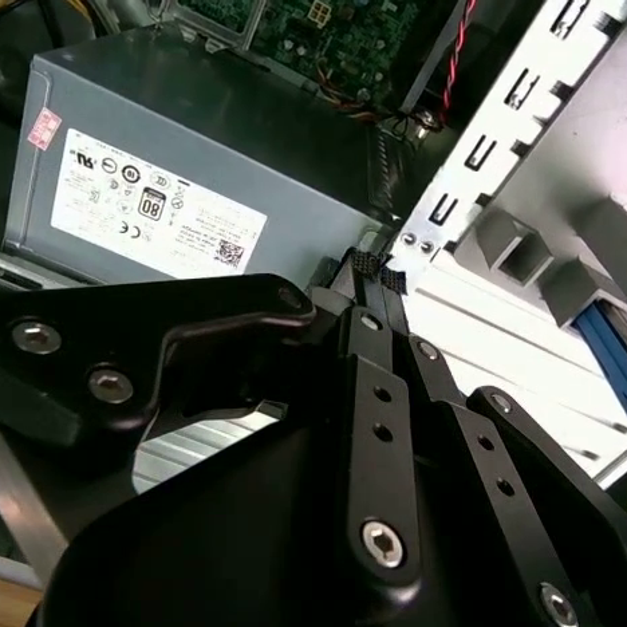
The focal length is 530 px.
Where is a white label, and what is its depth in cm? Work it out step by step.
Position in the image: (117, 201)
Opposite edges: (60, 176), (248, 260)
Size in the image = sqrt((248 - 60)**2 + (260 - 176)**2) = 206 px
True size ~ 7.7 cm
Distance = focal length * true size / size in the image = 530 * 7.7 / 206 = 19.8 cm
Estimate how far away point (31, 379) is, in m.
0.066
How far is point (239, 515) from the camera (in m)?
0.068
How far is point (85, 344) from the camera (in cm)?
7.6
